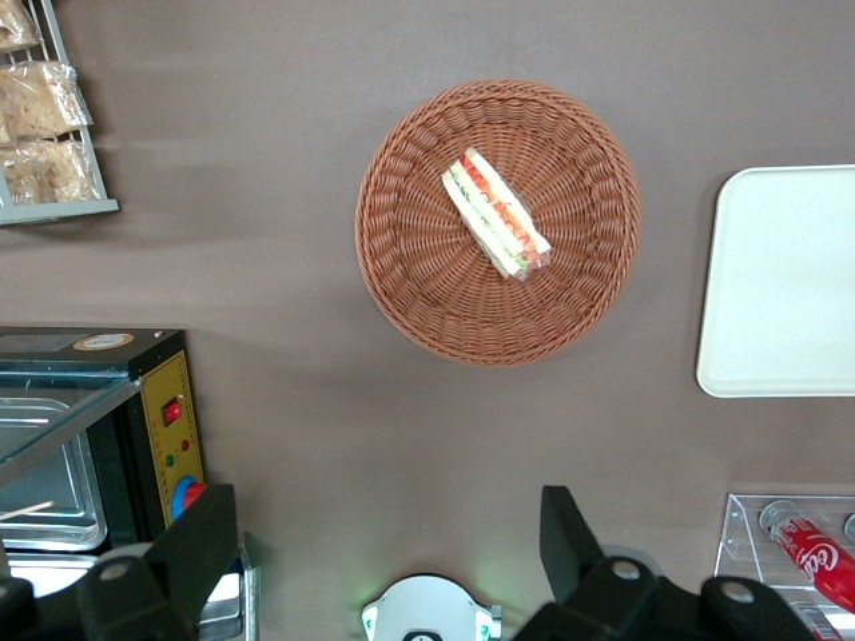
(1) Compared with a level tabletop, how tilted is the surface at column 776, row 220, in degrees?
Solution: 1
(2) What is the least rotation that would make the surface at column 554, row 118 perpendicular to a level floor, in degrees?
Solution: 26
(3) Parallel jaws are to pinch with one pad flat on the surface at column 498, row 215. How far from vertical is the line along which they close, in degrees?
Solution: 42
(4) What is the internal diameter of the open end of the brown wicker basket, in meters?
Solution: 0.274
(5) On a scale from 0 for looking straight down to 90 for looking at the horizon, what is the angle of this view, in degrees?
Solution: 17
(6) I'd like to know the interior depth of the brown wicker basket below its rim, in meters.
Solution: 0.048
